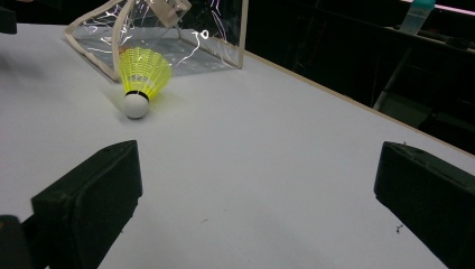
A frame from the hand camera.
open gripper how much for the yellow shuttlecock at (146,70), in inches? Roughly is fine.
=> about 2 inches
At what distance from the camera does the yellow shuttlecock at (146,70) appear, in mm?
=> about 288 millimetres
